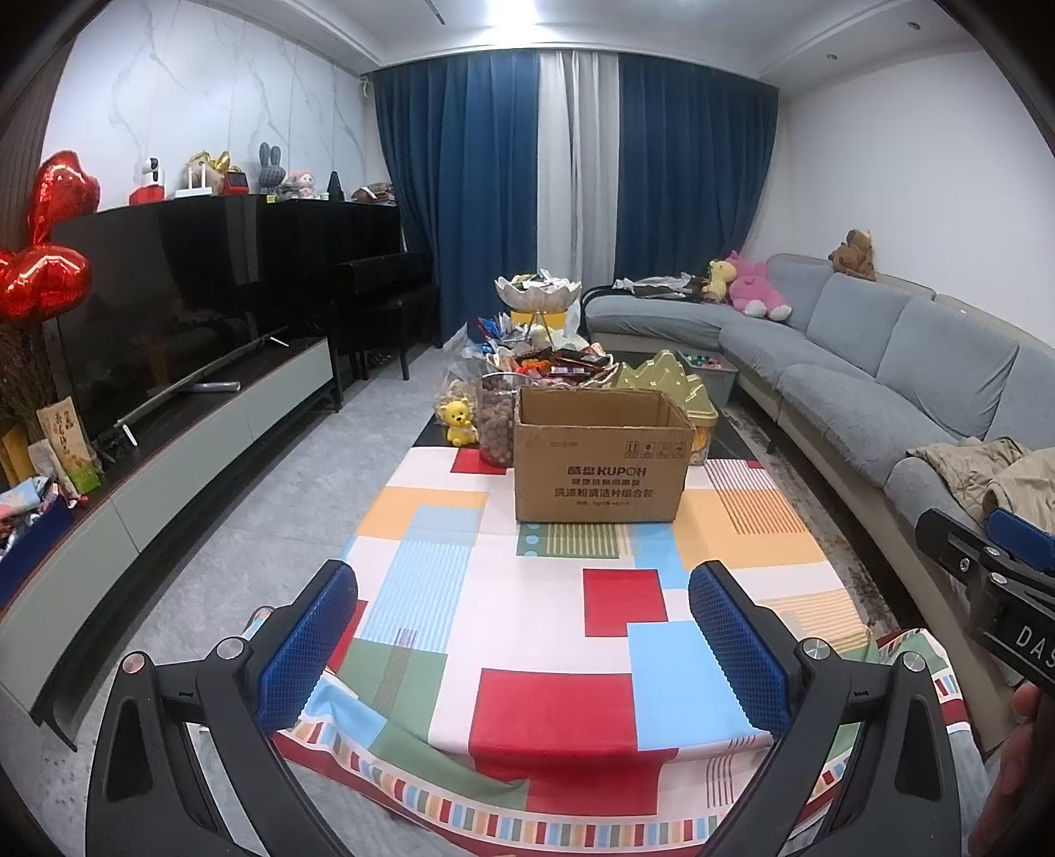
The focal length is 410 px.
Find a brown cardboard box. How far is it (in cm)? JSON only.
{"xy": [591, 453], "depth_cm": 50.6}
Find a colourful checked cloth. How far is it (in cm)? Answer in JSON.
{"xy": [525, 688], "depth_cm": 34.6}
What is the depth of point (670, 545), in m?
0.522
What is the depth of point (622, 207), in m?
2.463
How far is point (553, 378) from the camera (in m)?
0.796
